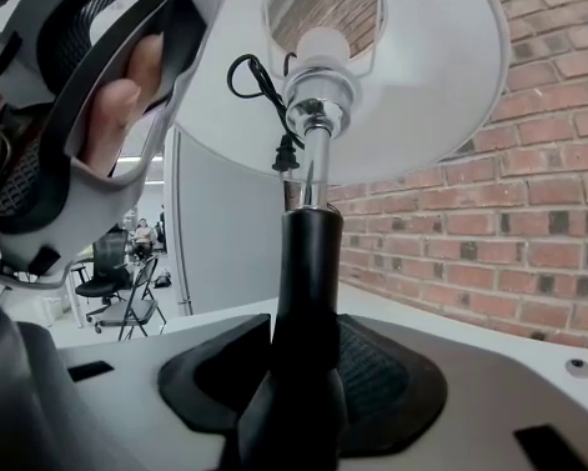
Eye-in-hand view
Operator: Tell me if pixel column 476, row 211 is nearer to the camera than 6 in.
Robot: nope
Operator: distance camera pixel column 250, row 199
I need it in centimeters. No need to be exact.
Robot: In this image, the depth of pixel column 250, row 199 is roughly 84 cm.
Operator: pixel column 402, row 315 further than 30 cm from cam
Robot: yep
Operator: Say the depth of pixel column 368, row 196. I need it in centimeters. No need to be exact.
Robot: The camera sees pixel column 368, row 196 at a depth of 56 cm.
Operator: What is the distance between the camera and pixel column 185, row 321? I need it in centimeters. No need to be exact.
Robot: The camera is separated from pixel column 185, row 321 by 47 cm.
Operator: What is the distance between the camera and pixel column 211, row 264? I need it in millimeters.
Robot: The camera is separated from pixel column 211, row 264 by 772 mm.
